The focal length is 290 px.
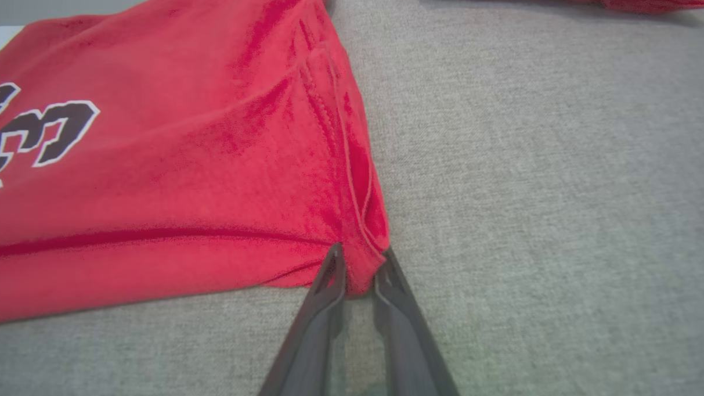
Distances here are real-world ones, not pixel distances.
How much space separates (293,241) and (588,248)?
0.320ft

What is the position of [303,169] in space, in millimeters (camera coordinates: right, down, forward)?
(-18, -10, 108)

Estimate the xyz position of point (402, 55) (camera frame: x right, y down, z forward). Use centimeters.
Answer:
(2.6, -7.3, 15.3)

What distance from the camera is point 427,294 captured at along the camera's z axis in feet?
0.288

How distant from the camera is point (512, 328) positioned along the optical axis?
8.0 centimetres

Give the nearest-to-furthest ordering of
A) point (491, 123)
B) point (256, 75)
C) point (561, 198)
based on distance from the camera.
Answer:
1. point (561, 198)
2. point (491, 123)
3. point (256, 75)

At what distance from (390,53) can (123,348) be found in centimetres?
17.2

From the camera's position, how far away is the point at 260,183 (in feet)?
0.355

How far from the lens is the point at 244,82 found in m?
0.144

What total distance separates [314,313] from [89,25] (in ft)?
0.869

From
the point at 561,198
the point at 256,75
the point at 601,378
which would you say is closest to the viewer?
the point at 601,378

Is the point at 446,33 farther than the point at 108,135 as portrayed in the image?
Yes

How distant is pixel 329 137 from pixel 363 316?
2.58 inches

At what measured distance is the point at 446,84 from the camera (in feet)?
0.450

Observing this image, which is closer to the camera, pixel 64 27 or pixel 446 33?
pixel 446 33

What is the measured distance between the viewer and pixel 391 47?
0.520 feet

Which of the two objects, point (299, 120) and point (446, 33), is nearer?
point (299, 120)

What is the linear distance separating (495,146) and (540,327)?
6.8cm

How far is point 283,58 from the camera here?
0.149 metres

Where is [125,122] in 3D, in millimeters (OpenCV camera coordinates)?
(-108, -36, 137)

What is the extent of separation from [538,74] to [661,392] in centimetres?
12.9

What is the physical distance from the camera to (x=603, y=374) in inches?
2.78

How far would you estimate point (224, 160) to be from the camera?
0.114 meters
